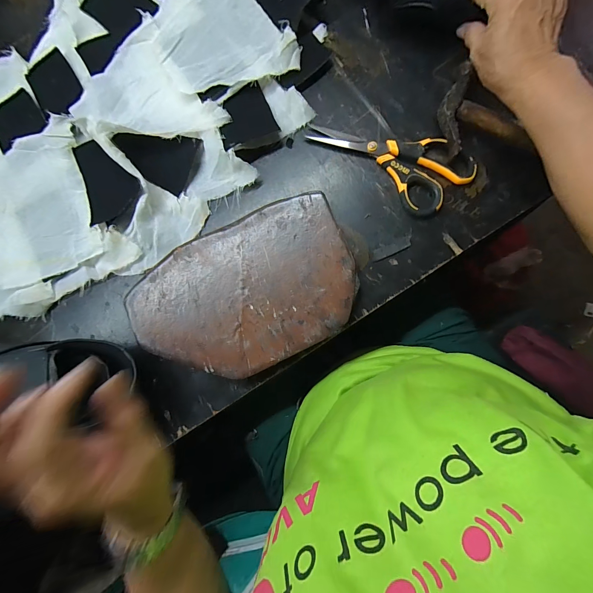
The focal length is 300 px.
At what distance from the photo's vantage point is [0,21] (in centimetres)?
42.9

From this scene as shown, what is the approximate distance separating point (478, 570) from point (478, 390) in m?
0.170

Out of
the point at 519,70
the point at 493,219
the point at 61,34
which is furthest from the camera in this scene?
the point at 61,34

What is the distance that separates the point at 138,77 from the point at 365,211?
1.130ft

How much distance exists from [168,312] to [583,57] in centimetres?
58.8

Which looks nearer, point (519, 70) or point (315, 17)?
point (519, 70)

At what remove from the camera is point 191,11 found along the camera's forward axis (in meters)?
0.392

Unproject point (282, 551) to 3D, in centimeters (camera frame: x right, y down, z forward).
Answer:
(-1.0, 18.8, 22.0)

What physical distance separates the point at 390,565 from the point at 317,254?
0.889 ft

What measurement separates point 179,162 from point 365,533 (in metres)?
0.428

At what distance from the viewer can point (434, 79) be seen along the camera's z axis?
372mm

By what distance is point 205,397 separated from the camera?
1.188 feet

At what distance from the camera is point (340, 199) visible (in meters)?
0.370

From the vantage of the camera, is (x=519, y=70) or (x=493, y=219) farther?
(x=493, y=219)

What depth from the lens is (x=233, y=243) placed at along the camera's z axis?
1.172 feet

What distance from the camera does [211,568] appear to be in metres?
0.293

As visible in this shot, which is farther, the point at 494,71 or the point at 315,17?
the point at 315,17

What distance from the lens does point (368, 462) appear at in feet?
0.804

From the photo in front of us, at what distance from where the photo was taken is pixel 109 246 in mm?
369

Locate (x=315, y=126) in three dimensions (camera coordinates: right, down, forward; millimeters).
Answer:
(24, -216, 379)

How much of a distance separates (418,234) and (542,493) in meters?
0.269

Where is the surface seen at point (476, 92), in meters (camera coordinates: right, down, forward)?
(0.207, -0.235, 0.343)

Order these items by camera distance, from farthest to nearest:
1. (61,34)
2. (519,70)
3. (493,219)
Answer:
(61,34) → (493,219) → (519,70)
